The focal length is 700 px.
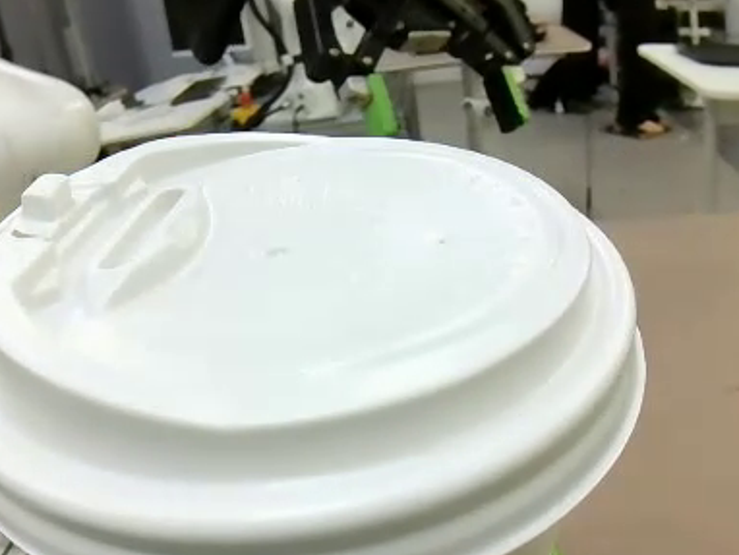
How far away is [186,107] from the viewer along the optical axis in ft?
7.368

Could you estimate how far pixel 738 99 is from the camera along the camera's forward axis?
125.4 cm

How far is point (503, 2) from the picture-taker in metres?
0.436

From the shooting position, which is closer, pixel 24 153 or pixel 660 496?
pixel 660 496

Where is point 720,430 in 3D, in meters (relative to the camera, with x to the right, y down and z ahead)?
(0.236, 0.096, 0.422)

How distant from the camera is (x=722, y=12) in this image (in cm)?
423.9

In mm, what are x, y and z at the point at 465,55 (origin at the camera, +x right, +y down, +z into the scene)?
(64, -144, 440)

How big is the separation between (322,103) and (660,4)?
3.252 metres

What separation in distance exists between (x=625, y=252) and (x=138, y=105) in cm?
214.5

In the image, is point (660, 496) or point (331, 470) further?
point (660, 496)

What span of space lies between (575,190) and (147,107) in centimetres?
178.7

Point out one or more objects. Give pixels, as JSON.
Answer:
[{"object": "lid", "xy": [296, 349]}]

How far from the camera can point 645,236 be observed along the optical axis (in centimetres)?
69.5

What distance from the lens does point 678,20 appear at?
425.2cm

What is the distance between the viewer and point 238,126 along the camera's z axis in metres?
2.017

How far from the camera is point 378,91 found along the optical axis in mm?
390

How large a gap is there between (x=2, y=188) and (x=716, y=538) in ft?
1.902
